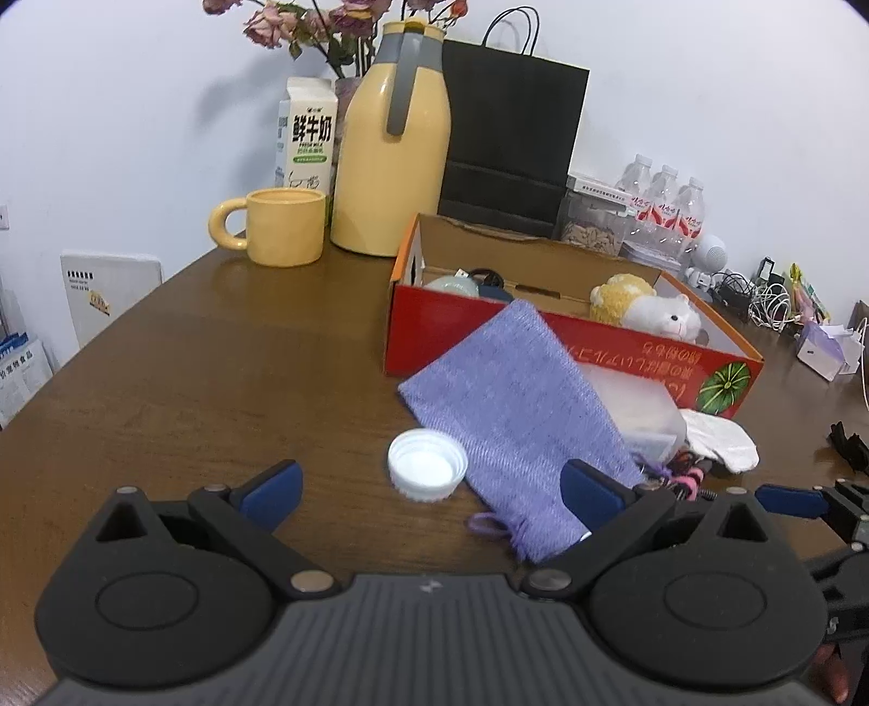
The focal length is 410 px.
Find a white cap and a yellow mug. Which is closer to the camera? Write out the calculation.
White cap: pixel (427, 461), depth: about 20.3 cm
Yellow mug: pixel (285, 229), depth: about 40.5 cm
Comparison: 20.3 < 40.5
Answer: white cap
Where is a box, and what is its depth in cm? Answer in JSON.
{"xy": [710, 378], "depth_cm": 27.7}
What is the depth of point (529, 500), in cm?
20.0
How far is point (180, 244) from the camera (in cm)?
75.3
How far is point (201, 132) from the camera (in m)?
0.625
